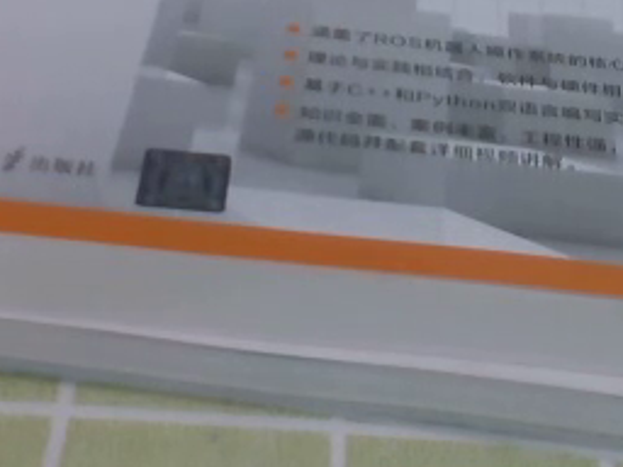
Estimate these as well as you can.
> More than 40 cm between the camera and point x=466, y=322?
nope
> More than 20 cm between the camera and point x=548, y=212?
yep
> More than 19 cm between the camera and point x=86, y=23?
yep
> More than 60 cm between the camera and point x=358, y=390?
nope
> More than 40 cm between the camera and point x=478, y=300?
nope
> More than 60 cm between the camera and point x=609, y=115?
nope
